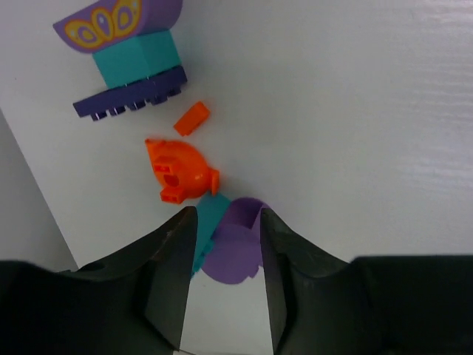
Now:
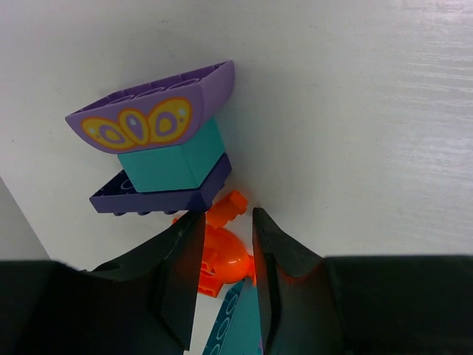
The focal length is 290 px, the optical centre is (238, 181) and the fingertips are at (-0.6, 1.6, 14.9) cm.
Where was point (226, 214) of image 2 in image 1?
[190, 122]
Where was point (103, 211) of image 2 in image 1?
[84, 114]
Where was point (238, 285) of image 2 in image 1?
[202, 199]
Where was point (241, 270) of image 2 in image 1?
[202, 182]
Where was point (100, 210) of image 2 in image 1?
[81, 113]
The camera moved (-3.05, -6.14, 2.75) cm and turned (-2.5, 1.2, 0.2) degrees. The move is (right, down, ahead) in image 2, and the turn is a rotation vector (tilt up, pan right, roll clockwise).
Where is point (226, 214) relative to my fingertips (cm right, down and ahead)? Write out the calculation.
Match in image 1: (190, 122)
Lens distortion: small
Without the rotation = (190, 122) rotated by (2.5, -1.2, -0.2) degrees = (183, 109)
Disparity in y = 109 - 214 = -105 px
Pixels from centre = 109 - 181 = -72 px
Depth = (focal length * move down - pixels from centre * move ahead) / disparity = (290 * (-6.14) - (-72) * 2.75) / (-105) = (-1780.6 - (-198)) / (-105) = -1582.6 / (-105) = 15.1 cm
Right of the camera = (x - centre x) * depth / focal length = (226 - 238) * 15.1 / 290 = -0.6 cm
Down from the camera = (y - centre y) * depth / focal length = (214 - 181) * 15.1 / 290 = 1.7 cm
Offset = (right, down, depth) - fingertips = (-0.6, 1.7, 15.1) - (-0.6, 1.6, 14.9) = (0.0, 0.1, 0.2) cm
Between the fingers? yes
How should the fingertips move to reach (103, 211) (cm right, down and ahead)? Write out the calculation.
Match in image 1: (84, 114)
Lens distortion: small
Without the rotation = (84, 114) rotated by (2.5, -1.2, -0.2) degrees = (74, 100)
Disparity in y = 100 - 211 = -111 px
Pixels from centre = 100 - 181 = -81 px
Depth = (focal length * move down - pixels from centre * move ahead) / disparity = (290 * (-6.14) - (-81) * 2.75) / (-111) = (-1780.6 - (-222.75)) / (-111) = -1557.85 / (-111) = 14.0 cm
Right of the camera = (x - centre x) * depth / focal length = (103 - 238) * 14.0 / 290 = -6.5 cm
Down from the camera = (y - centre y) * depth / focal length = (211 - 181) * 14.0 / 290 = 1.4 cm
Offset = (right, down, depth) - fingertips = (-6.5, 1.4, 14.0) - (-0.6, 1.6, 14.9) = (-5.9, -0.2, -0.9) cm
Between the fingers? no
